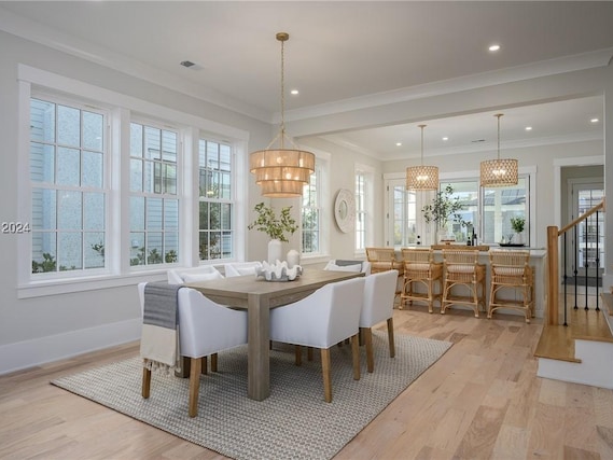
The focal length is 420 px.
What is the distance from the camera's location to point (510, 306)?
17.9 ft

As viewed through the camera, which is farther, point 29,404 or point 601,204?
point 601,204

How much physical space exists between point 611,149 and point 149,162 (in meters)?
4.58

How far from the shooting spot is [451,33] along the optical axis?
11.9 feet

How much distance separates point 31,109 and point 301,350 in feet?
10.2

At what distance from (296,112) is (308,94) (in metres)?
0.71

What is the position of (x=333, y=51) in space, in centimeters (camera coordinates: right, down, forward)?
(25, -167, 395)

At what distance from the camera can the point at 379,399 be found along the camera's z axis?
9.24ft

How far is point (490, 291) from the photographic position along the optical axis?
5.62 meters

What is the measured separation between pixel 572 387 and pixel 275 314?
7.29 ft

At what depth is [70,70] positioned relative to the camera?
12.1ft

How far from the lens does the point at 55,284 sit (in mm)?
3567

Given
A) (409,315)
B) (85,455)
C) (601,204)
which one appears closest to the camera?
(85,455)

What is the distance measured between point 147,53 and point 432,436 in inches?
155

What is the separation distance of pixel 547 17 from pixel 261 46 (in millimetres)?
2346

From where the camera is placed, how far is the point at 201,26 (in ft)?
11.3

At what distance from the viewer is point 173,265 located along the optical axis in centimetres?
478

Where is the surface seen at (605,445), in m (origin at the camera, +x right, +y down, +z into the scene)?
(1.58, 1.14, 2.29)

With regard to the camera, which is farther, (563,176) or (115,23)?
(563,176)

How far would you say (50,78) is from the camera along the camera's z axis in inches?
139

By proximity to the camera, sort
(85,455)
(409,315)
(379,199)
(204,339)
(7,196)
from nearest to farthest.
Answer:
1. (85,455)
2. (204,339)
3. (7,196)
4. (409,315)
5. (379,199)

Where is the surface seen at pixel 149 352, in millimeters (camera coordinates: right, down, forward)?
(-1006, 784, 2657)

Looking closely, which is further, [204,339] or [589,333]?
[589,333]
